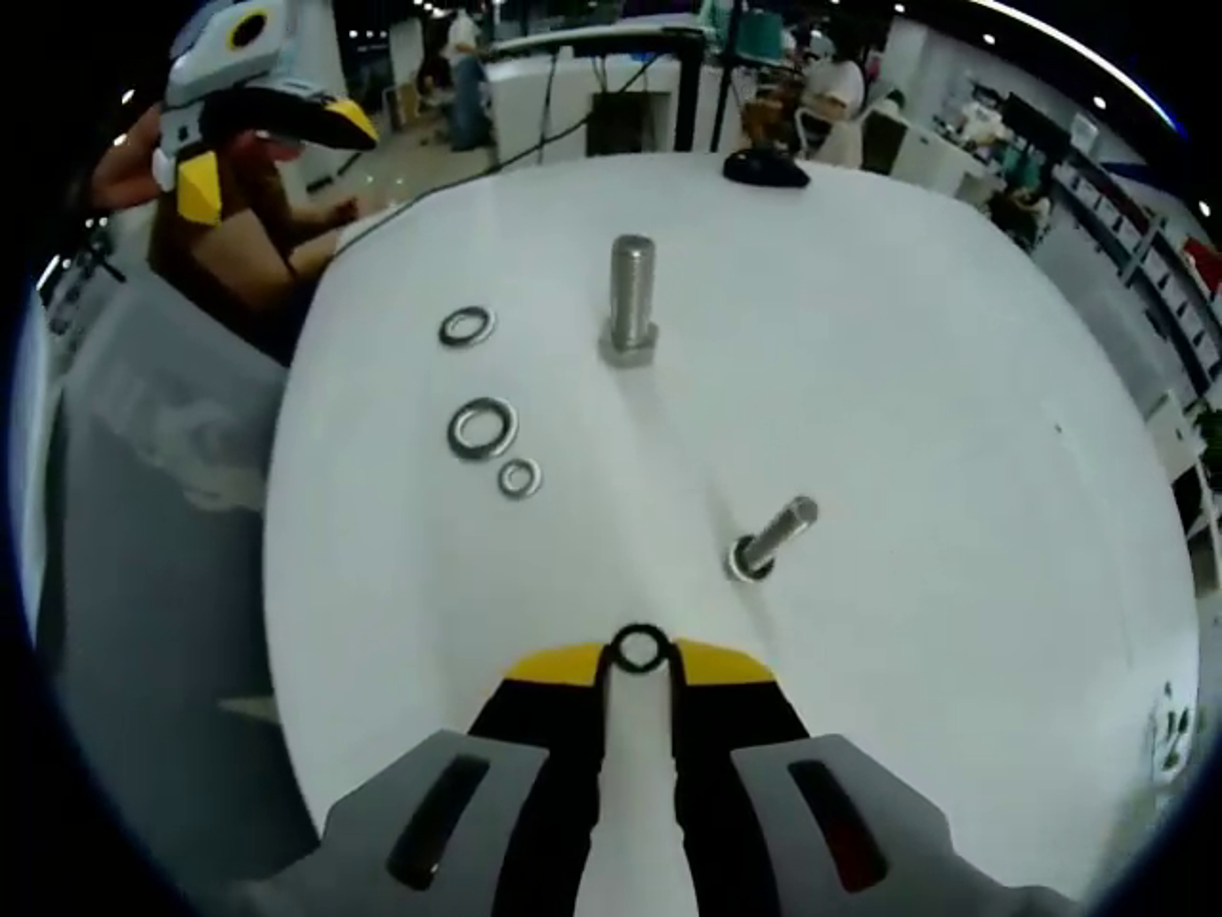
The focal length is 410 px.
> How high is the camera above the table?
15.8 cm
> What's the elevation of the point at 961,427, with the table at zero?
0.0 cm
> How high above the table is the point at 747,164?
2.2 cm
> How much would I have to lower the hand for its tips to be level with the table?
1.8 cm
